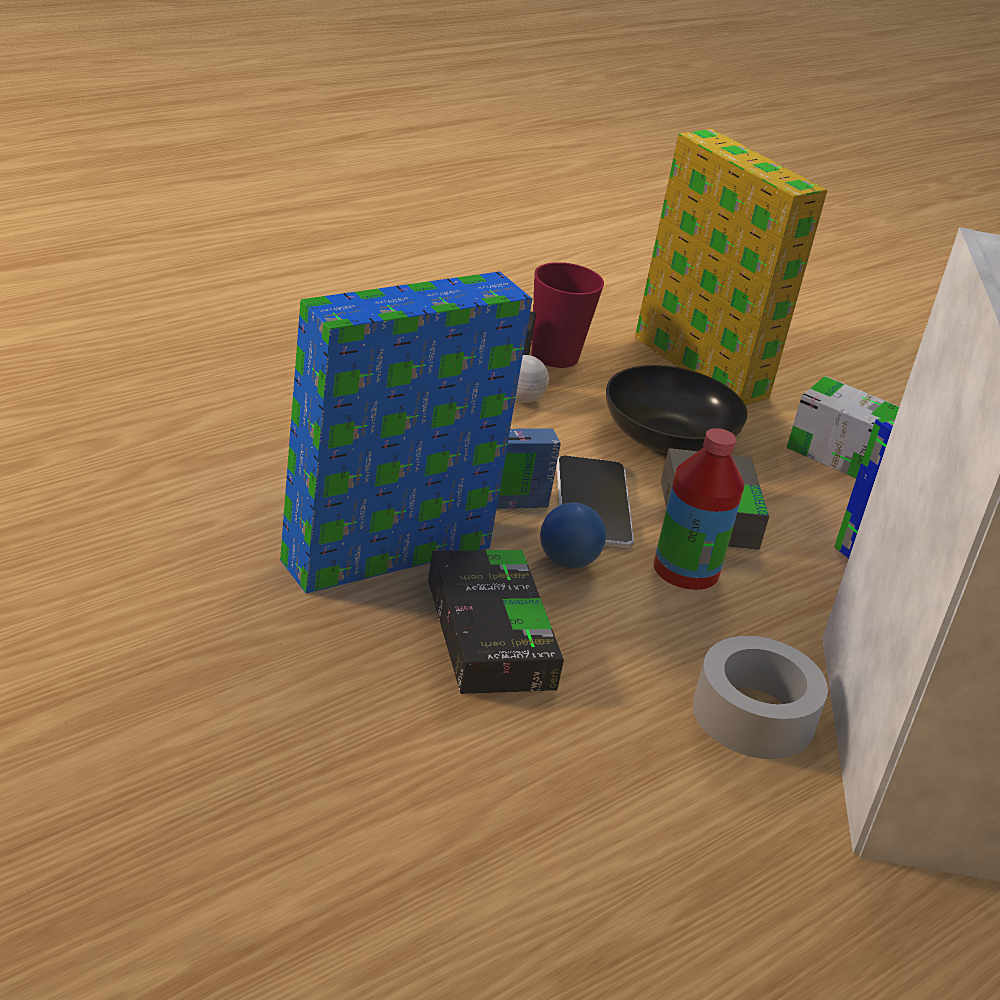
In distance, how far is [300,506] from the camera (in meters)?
1.427

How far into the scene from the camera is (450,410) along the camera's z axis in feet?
4.684

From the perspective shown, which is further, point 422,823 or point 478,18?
point 478,18

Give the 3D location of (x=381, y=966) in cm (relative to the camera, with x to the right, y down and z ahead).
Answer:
(-8.6, 33.9, 111.0)

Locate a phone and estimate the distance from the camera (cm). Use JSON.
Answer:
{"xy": [598, 494], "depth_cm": 166.2}

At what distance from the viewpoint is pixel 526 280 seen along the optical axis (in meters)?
2.102

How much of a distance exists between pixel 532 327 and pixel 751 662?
0.584 m

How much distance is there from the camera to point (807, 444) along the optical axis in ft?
5.912

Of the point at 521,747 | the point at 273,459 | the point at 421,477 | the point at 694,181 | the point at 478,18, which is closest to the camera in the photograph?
the point at 521,747

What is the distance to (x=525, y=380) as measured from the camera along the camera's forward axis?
1783 millimetres

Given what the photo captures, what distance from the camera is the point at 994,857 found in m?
1.258

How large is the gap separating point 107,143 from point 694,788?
146.0 centimetres

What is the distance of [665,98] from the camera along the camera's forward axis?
9.299 feet

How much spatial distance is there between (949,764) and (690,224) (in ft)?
2.849

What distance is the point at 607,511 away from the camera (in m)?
1.636

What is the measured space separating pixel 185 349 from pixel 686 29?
1809 millimetres

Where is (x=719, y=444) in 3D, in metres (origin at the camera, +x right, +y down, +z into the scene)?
(0.213, -0.054, 1.481)

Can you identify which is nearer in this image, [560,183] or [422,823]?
[422,823]
